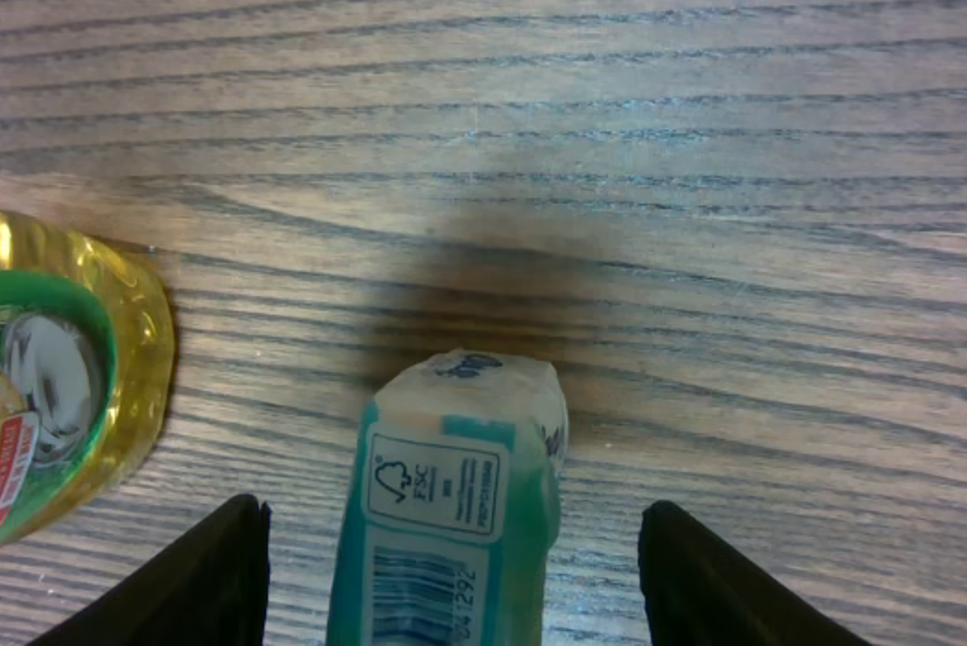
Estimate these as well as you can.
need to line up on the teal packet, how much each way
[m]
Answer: Left by 0.00 meters; up by 0.02 meters
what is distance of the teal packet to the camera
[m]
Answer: 0.07 meters
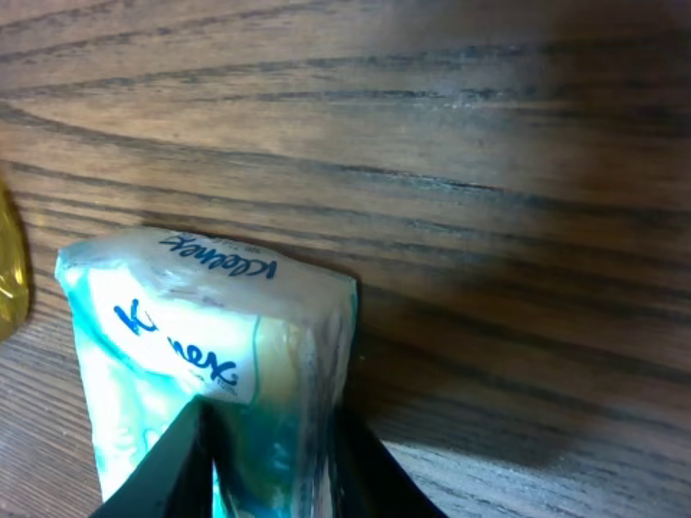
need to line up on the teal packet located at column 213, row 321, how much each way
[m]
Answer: Left by 0.01 meters; up by 0.03 meters
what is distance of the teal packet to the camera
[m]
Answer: 0.08 meters
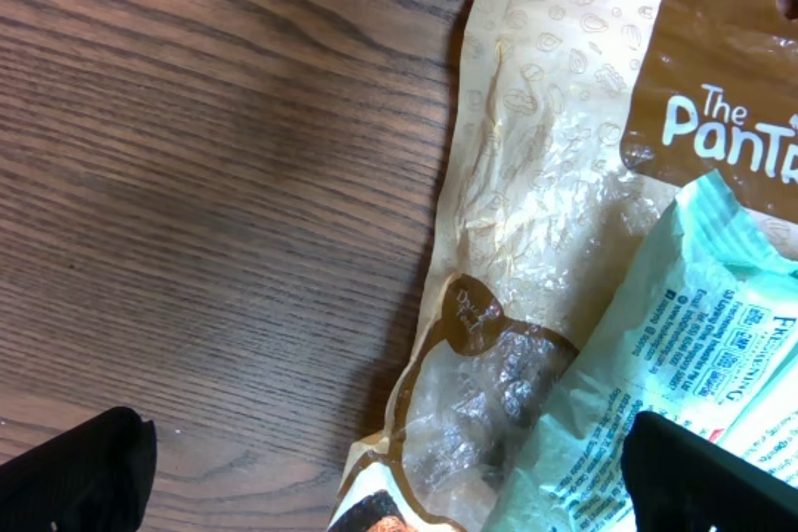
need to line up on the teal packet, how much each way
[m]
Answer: Right by 0.07 meters; up by 0.02 meters
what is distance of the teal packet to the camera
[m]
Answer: 0.09 meters
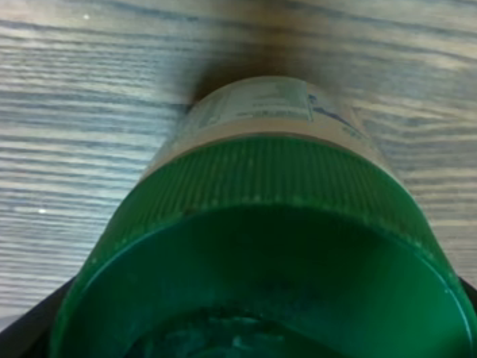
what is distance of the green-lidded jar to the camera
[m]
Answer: 0.07 meters
